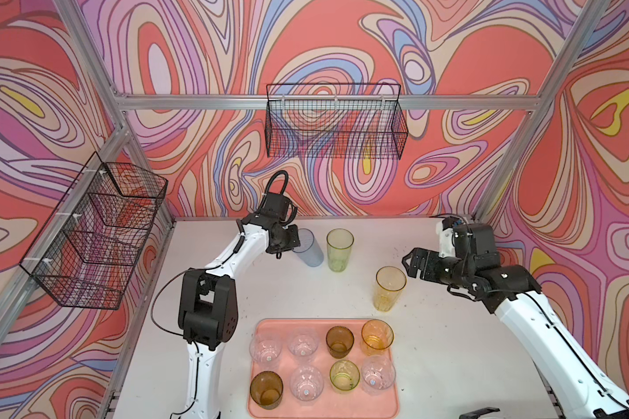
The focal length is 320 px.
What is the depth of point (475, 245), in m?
0.575
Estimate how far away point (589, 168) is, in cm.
76.9
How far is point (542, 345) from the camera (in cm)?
46.0
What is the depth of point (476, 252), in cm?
57.4
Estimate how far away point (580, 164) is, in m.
0.795
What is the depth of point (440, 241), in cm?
70.3
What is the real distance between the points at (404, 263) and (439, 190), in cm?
54.0
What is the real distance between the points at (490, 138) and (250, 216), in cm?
81.1
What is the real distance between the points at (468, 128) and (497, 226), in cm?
38.1
